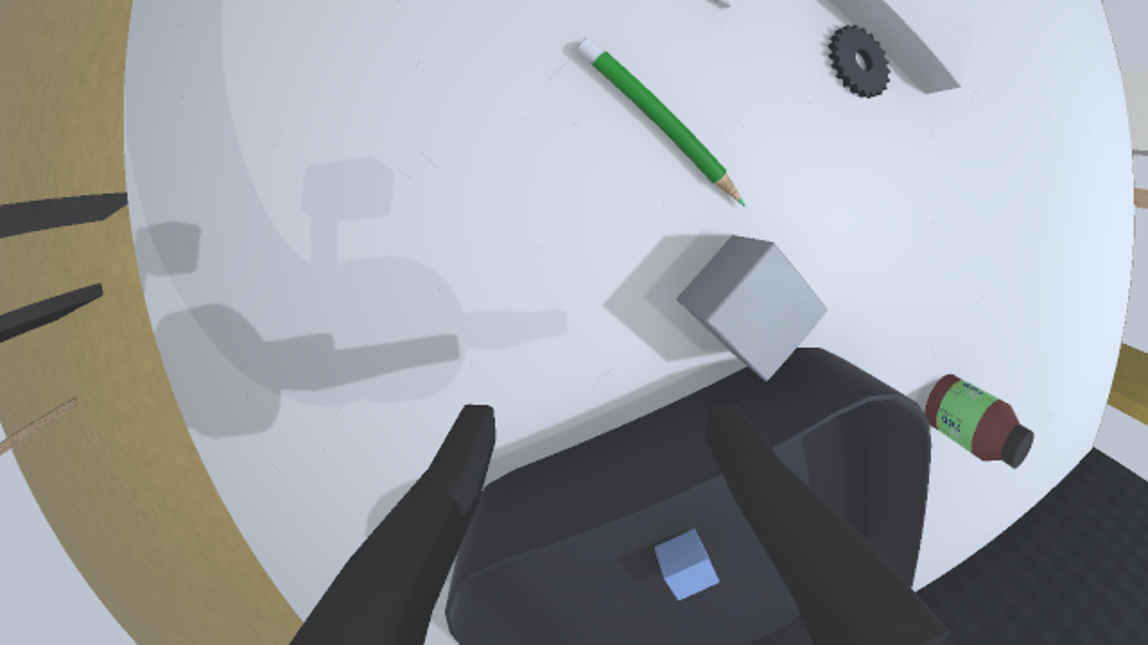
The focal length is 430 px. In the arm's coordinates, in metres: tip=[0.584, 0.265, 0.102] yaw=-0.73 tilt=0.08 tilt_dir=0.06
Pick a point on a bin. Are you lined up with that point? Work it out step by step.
Bin: at (669, 464)
Where the gripper would land: (577, 325)
Error right in the image ≈ 0.042 m
Error up in the image ≈ -0.054 m
Image right, in the arm's axes = (cos(yaw), sin(yaw)) = (cos(-0.73), sin(-0.73)) = (0.745, -0.667)
Image up, in the arm's axes = (-sin(yaw), cos(yaw)) = (0.667, 0.745)
Move = error right × image right + error up × image up = 0.042 × (0.745, -0.667) + (-0.054) × (0.667, 0.745) = (-0.005, -0.068) m
New position = tip + move = (0.584, 0.265) + (-0.005, -0.068) = (0.579, 0.197) m
Distance to move = √((-0.005)² + (-0.068)²) = 0.068 m
Lined up (within 0.02 m)? 0.068 ≥ 0.02, so no
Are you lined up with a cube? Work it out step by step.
Cube: at (754, 303)
Where the gripper would land: (577, 325)
Error right in the image ≈ 0.076 m
Error up in the image ≈ 0.023 m
Image right, in the arm's axes = (cos(yaw), sin(yaw)) = (cos(-0.73), sin(-0.73)) = (0.745, -0.667)
Image up, in the arm's axes = (-sin(yaw), cos(yaw)) = (0.667, 0.745)
Move = error right × image right + error up × image up = 0.076 × (0.745, -0.667) + 0.023 × (0.667, 0.745) = (0.072, -0.034) m
New position = tip + move = (0.584, 0.265) + (0.072, -0.034) = (0.656, 0.231) m
Distance to move = √(0.072² + (-0.034)²) = 0.080 m
Lined up (within 0.02 m)? 0.080 ≥ 0.02, so no
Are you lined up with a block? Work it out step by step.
Block: at (686, 565)
Where the gripper would land: (577, 325)
Error right in the image ≈ 0.072 m
Error up in the image ≈ -0.153 m
Image right, in the arm's axes = (cos(yaw), sin(yaw)) = (cos(-0.73), sin(-0.73)) = (0.745, -0.667)
Image up, in the arm's axes = (-sin(yaw), cos(yaw)) = (0.667, 0.745)
Move = error right × image right + error up × image up = 0.072 × (0.745, -0.667) + (-0.153) × (0.667, 0.745) = (-0.048, -0.162) m
New position = tip + move = (0.584, 0.265) + (-0.048, -0.162) = (0.536, 0.103) m
Distance to move = √((-0.048)² + (-0.162)²) = 0.169 m
Lined up (within 0.02 m)? 0.169 ≥ 0.02, so no
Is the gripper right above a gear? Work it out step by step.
Gear: at (849, 67)
Where the gripper would land: (577, 325)
Error right in the image ≈ 0.161 m
Error up in the image ≈ 0.162 m
Image right, in the arm's axes = (cos(yaw), sin(yaw)) = (cos(-0.73), sin(-0.73)) = (0.745, -0.667)
Image up, in the arm's axes = (-sin(yaw), cos(yaw)) = (0.667, 0.745)
Move = error right × image right + error up × image up = 0.161 × (0.745, -0.667) + 0.162 × (0.667, 0.745) = (0.228, 0.013) m
New position = tip + move = (0.584, 0.265) + (0.228, 0.013) = (0.812, 0.278) m
Distance to move = √(0.228² + 0.013²) = 0.228 m
Lined up (within 0.02 m)? 0.228 ≥ 0.02, so no
